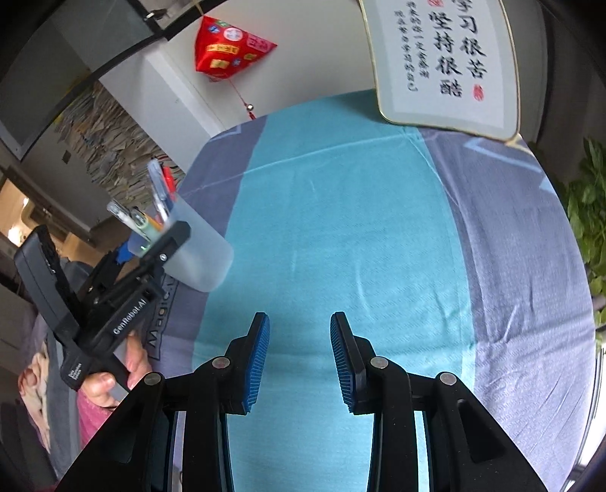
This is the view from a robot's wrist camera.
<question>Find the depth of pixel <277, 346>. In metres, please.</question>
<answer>0.187 metres</answer>
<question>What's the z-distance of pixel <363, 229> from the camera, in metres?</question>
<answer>0.208 metres</answer>
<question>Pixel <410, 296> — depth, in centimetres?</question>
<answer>16.4 centimetres</answer>
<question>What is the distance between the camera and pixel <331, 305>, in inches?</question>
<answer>7.4 inches</answer>
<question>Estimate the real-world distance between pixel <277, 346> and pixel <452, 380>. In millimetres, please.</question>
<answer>148 millimetres</answer>
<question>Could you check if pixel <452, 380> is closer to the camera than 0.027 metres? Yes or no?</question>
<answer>no</answer>
